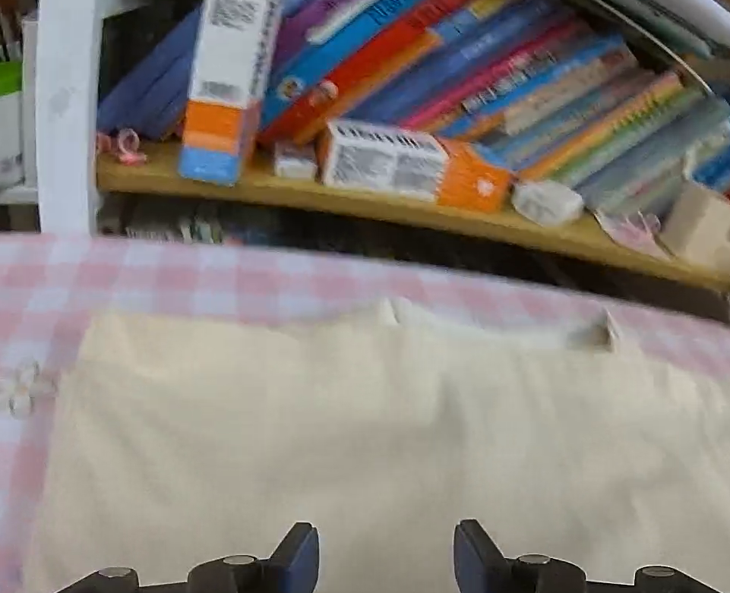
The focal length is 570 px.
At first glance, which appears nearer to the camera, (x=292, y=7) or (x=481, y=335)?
(x=481, y=335)

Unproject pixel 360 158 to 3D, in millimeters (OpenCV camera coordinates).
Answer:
(-4, -102, 409)

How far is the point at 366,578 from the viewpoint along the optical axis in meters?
0.190

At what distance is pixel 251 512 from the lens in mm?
204

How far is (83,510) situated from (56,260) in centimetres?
21.6

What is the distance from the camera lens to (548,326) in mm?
398

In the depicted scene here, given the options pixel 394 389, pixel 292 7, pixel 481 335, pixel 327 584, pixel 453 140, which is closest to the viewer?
pixel 327 584

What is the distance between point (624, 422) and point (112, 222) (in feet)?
1.282

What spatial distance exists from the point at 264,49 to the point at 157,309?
18.4 centimetres

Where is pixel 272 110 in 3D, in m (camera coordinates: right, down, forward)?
(-0.073, -0.149, 0.432)

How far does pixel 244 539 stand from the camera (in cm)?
19.2

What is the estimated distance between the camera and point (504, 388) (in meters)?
0.300

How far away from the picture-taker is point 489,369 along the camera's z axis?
310 millimetres

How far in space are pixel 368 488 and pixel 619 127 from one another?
1.392 ft

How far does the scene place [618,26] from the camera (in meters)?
0.404

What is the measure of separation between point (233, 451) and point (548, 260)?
0.378 m

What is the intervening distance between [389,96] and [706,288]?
356mm

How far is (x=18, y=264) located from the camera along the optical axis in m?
0.330

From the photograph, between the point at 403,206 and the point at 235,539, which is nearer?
the point at 235,539

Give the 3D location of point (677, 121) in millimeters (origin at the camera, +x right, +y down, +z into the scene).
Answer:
(299, -185, 481)

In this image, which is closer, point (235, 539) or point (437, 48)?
point (235, 539)

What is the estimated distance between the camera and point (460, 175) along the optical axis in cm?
43.2

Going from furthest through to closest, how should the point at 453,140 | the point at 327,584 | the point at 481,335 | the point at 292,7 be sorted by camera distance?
the point at 453,140
the point at 292,7
the point at 481,335
the point at 327,584
